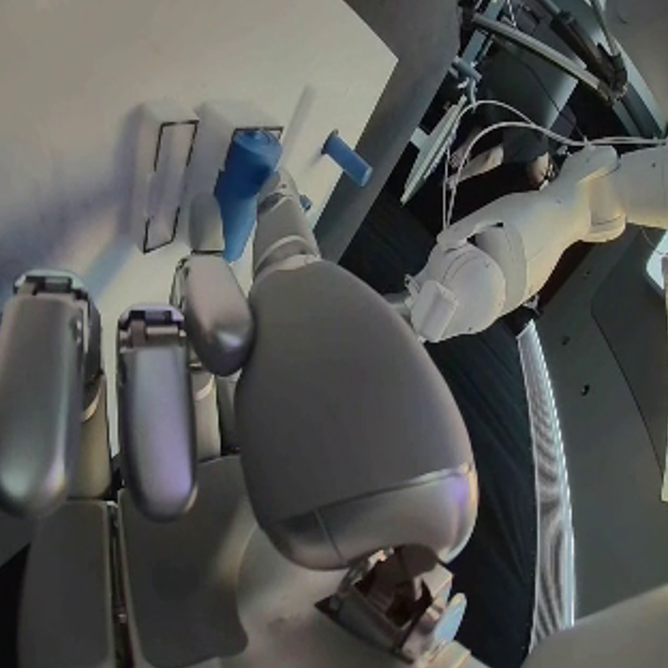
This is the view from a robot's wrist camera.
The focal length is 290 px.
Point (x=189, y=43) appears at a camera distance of 0.073 m.
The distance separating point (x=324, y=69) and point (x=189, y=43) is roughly 0.109 m.
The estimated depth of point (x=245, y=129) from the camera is 0.106 m.
